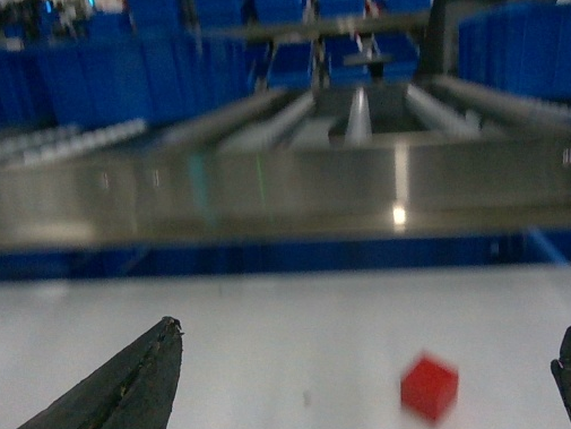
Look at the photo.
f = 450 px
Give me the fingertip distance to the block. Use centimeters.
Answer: 27.8
